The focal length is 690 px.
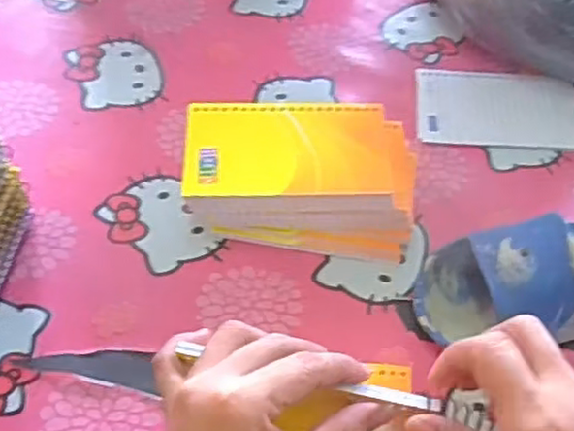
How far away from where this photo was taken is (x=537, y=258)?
41.2cm

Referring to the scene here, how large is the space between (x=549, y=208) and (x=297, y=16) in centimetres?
28.1

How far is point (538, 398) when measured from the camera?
27.0 cm

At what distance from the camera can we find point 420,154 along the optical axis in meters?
0.530

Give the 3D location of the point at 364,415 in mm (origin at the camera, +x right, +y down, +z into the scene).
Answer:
(36, 94, 317)

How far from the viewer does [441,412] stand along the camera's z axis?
31.2 cm

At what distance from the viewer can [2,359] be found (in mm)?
426

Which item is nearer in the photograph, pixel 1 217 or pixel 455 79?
pixel 1 217

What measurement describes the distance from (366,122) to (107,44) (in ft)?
0.830

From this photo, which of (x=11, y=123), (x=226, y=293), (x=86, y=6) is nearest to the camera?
(x=226, y=293)

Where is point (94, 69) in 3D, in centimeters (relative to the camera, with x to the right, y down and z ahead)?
(-15.6, -11.7, 58.8)

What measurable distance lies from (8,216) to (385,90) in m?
0.302

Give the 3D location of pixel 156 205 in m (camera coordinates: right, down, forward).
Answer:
(-0.092, -0.006, 0.501)

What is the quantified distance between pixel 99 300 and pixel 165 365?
0.136m

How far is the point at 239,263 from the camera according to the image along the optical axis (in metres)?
0.470

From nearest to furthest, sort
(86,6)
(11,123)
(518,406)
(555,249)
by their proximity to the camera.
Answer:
(518,406)
(555,249)
(11,123)
(86,6)

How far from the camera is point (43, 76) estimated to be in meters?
0.581

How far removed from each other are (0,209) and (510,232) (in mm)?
318

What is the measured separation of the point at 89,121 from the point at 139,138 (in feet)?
0.148

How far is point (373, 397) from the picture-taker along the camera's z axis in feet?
1.055

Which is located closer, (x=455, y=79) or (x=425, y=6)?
(x=455, y=79)

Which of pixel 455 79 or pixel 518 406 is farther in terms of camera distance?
pixel 455 79

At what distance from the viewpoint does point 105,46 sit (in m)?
0.606
